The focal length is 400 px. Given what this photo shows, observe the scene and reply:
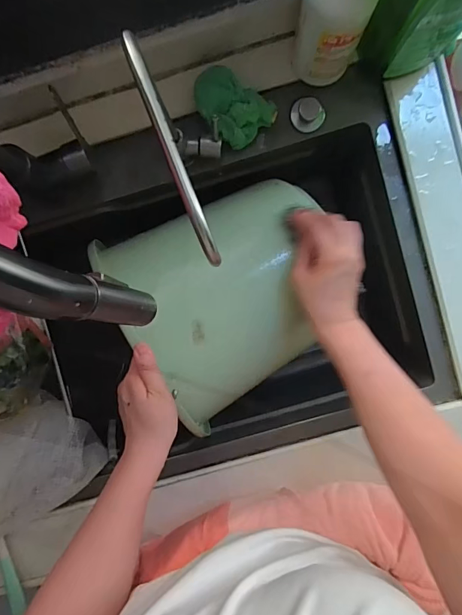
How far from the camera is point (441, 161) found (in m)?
0.497

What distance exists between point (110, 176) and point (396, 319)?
1.483ft

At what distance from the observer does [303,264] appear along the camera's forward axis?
1.478ft

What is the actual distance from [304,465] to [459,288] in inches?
12.06

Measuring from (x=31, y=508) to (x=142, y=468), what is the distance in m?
0.245

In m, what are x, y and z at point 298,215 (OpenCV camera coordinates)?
(0.079, -0.108, 0.467)

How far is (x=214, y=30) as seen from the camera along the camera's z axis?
44.0cm

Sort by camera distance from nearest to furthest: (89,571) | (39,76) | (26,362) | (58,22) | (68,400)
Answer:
(89,571), (58,22), (39,76), (26,362), (68,400)

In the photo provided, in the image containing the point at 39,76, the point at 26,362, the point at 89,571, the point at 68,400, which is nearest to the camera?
the point at 89,571

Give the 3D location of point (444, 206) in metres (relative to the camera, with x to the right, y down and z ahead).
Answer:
(0.266, -0.126, 0.497)

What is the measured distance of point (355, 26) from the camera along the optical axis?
1.265ft

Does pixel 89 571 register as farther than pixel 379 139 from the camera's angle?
No

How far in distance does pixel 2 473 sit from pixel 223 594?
40.4 centimetres

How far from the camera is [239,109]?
46.3cm

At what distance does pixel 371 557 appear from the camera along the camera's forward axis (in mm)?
405

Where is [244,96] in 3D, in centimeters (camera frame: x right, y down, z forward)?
(1.6, -24.3, 45.9)

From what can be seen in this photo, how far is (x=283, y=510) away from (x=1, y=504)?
1.254 ft

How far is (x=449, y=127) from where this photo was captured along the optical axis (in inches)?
19.29

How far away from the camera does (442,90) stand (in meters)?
0.484

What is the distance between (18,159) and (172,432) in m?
0.324

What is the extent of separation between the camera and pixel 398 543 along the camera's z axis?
1.396ft

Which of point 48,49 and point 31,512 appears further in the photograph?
point 31,512

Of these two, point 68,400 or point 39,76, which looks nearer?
point 39,76
